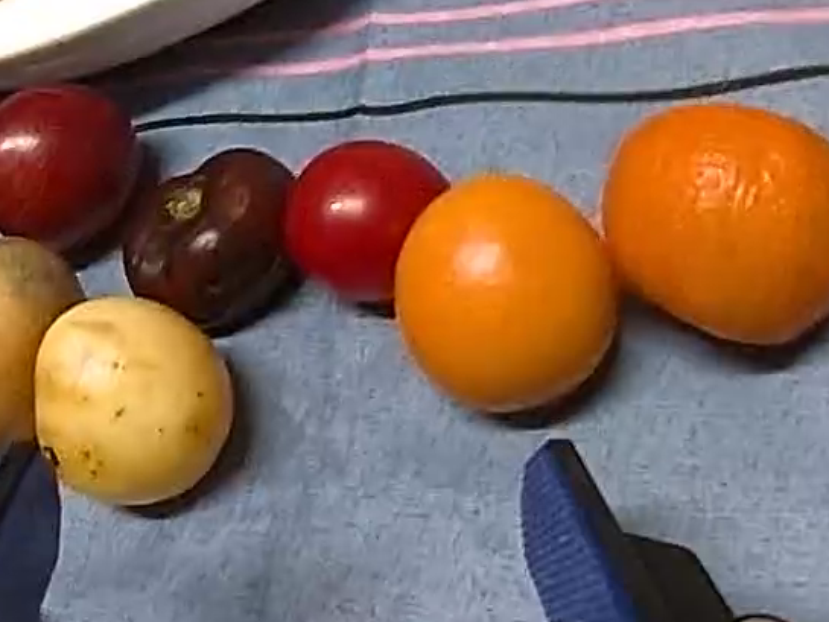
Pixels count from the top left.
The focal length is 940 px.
Would you say the pale yellow fruit located at (134, 387) is wider than 2 centimetres?

Yes.

Could you work out how the tangerine located at (733, 215) must move to reach the red fruit located at (353, 209), in terms of the camera's left/right, up/down and forward/back? I need it in centimetres.

Left by 5.3 centimetres, up by 0.1 centimetres, forward by 4.7 centimetres.

What vertical direction in the picture is the pale yellow fruit located at (134, 387) from the tangerine located at (733, 215), up or down?

Down.

in this photo, which way does the tangerine located at (733, 215) have to slide to end up at the pale yellow fruit located at (134, 387): right or left?

Left.

